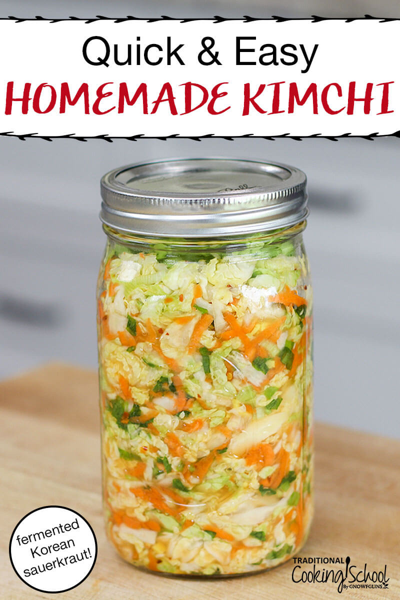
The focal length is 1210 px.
Q1. Between the silver metal lid at (202, 197) and the glass mason jar at (205, 365), who has larger size in reality?
A1. the glass mason jar

Q2. gripper aperture needed for the glass mason jar at (205, 365)? Round it. Don't use digits.
A2. nine centimetres

Q3. How far back from the lens is the glass mason jar at (205, 365)? Round it. Don't use digits.
A3. fifty-two centimetres

Q4. How long would a straight line from the silver metal lid at (202, 197) to the glass mason jar at (205, 365) be? Round it. Don't use digits.
A4. seven centimetres

